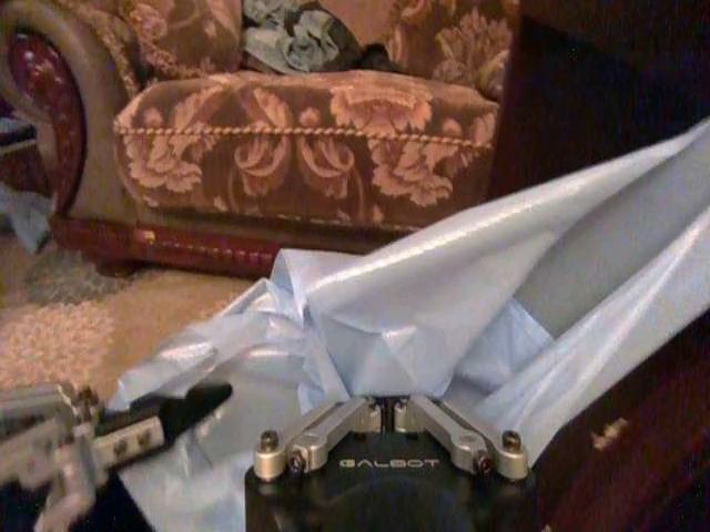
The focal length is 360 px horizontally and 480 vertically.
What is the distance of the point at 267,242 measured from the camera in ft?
3.436

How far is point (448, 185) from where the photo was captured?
0.843 metres

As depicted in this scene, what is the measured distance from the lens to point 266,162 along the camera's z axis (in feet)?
2.825

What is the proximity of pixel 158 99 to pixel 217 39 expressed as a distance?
240 millimetres

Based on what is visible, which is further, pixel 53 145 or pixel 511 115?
pixel 53 145

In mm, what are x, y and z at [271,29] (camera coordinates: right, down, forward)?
(-321, -667, 1303)

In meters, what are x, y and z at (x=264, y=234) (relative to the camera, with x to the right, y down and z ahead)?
(-0.268, -0.084, 1.020)

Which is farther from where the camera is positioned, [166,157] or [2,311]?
[2,311]

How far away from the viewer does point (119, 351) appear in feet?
3.144

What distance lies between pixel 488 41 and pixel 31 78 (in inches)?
53.56

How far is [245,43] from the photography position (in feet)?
4.046

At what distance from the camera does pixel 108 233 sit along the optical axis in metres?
1.063

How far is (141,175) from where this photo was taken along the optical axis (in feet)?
2.925

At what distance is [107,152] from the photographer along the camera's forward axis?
37.51 inches

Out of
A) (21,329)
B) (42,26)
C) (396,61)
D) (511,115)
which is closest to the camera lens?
(511,115)

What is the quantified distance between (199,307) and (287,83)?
1.853ft

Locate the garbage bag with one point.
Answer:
[444, 321]

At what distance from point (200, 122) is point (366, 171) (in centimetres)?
40.8
